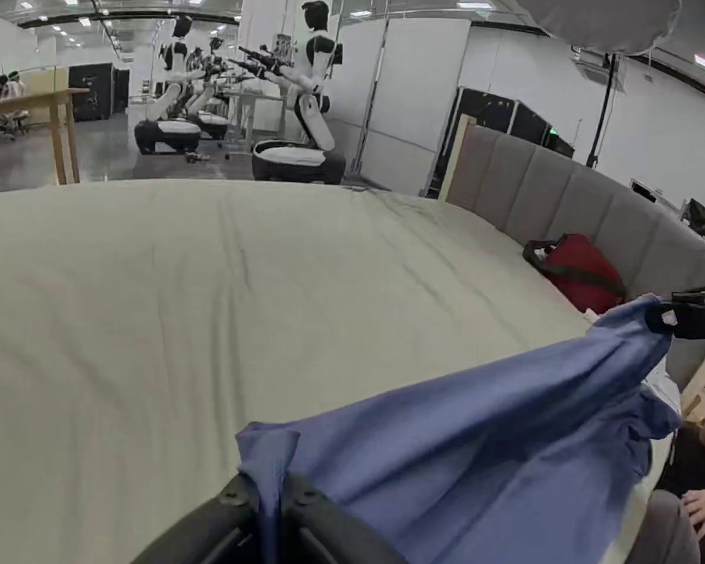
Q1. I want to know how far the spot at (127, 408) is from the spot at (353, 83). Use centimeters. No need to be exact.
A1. 395 centimeters or so.

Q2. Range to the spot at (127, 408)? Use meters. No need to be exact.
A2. About 0.22 meters.

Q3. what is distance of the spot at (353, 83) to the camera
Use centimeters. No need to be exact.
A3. 342 centimeters.

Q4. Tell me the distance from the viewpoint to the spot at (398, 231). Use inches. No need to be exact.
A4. Around 33 inches.

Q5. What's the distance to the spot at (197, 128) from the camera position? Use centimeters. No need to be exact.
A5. Somewhere near 315 centimeters.

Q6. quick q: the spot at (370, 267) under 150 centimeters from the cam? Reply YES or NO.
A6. YES

